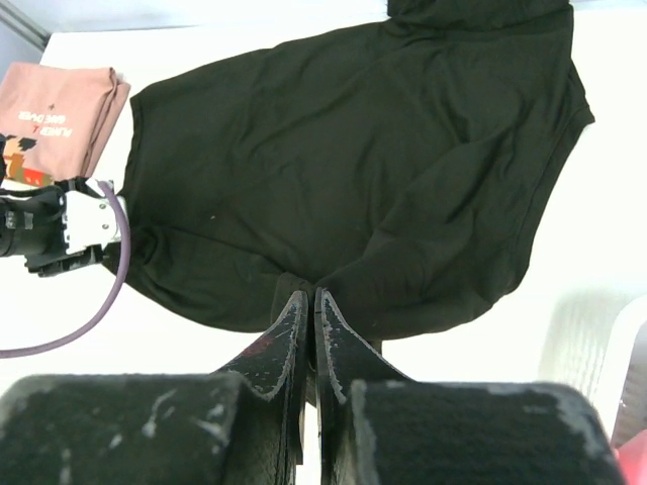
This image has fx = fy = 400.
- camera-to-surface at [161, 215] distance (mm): 550
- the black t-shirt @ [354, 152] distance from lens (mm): 484
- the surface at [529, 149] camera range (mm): 415
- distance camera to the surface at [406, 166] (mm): 458
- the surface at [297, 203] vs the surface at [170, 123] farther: surface at [170, 123]
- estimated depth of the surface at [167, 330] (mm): 502
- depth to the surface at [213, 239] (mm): 516
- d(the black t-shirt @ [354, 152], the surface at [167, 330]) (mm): 325
